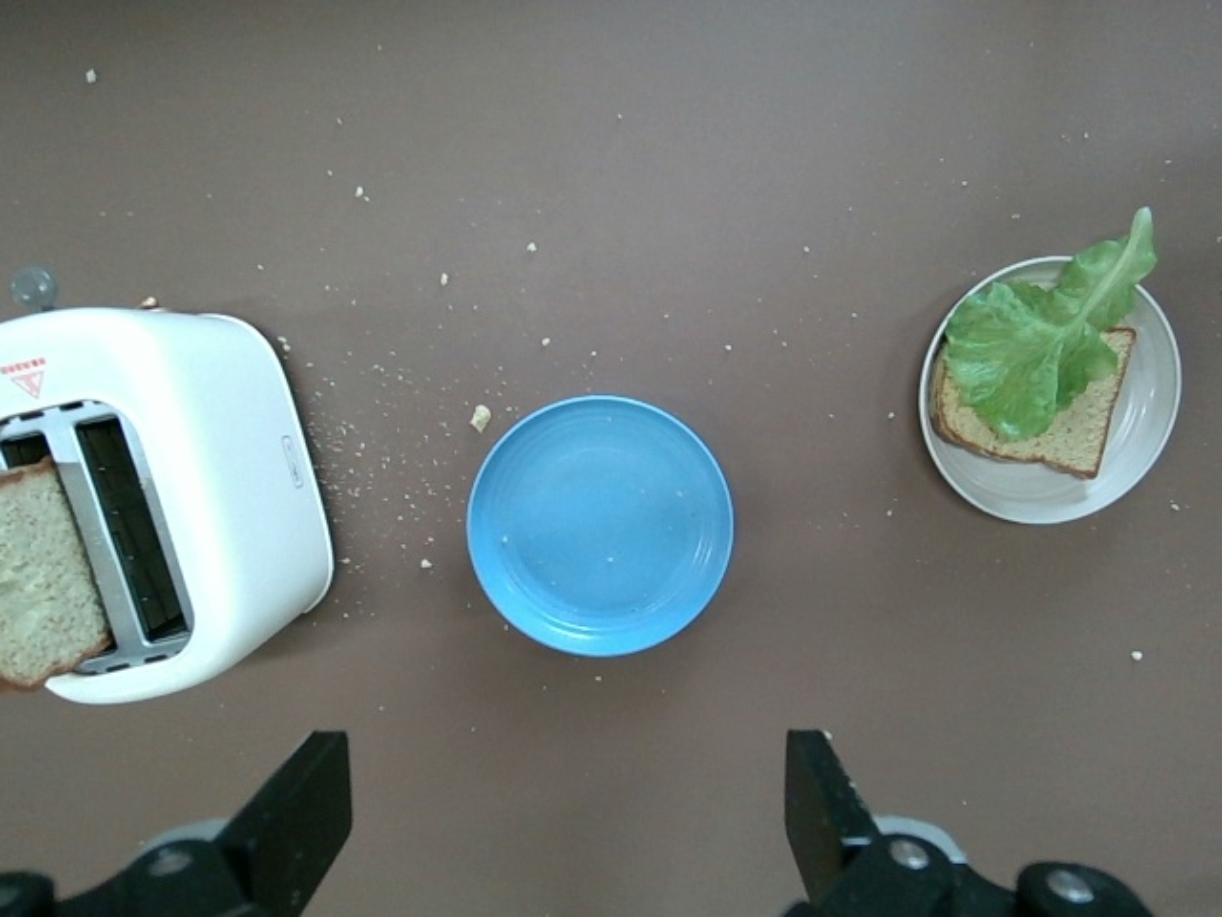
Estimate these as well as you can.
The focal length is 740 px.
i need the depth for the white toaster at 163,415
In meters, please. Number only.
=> 0.397
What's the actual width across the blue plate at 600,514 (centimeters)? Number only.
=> 19.7
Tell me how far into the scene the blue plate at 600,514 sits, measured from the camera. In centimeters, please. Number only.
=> 56.7
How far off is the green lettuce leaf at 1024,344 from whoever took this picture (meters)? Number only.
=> 0.518
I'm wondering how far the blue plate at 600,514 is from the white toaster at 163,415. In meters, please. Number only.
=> 0.295
